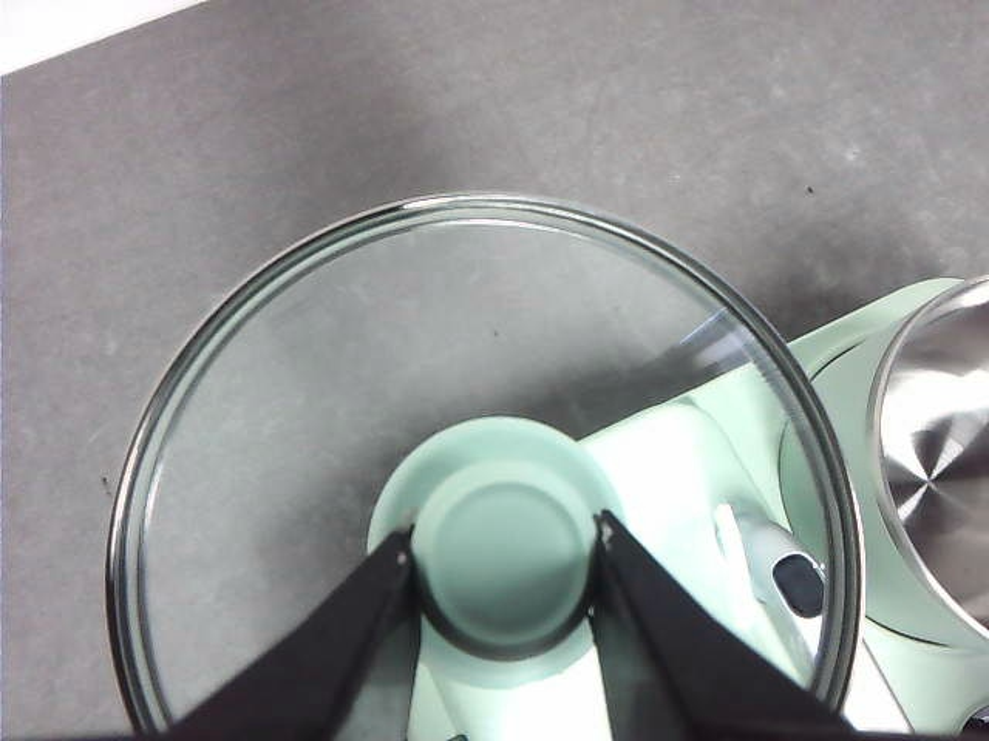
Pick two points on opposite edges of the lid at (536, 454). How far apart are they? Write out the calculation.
True size ≈ 15.1 cm
Edge pixels: (126, 468), (834, 444)
Apparent size = sqrt((834 - 126)^2 + (468 - 444)^2) = 708 px
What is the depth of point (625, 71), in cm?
46.5
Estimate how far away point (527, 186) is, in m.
0.444
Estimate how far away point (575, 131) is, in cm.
45.3
